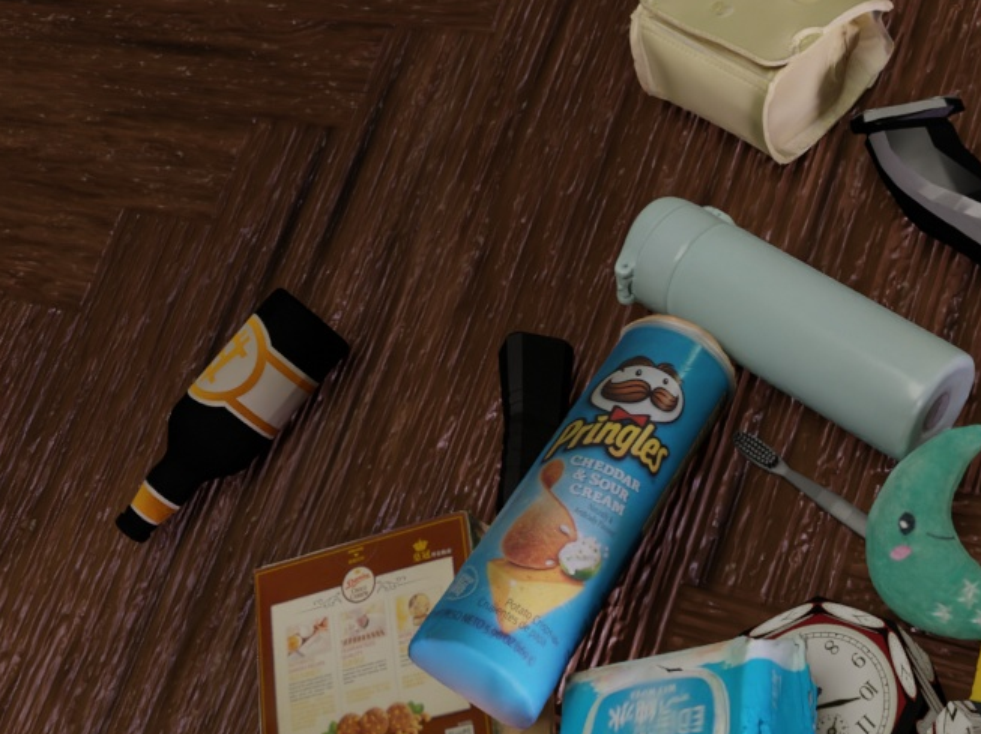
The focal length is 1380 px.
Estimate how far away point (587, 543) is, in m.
0.66
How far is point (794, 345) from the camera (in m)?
0.71
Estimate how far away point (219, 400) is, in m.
0.84
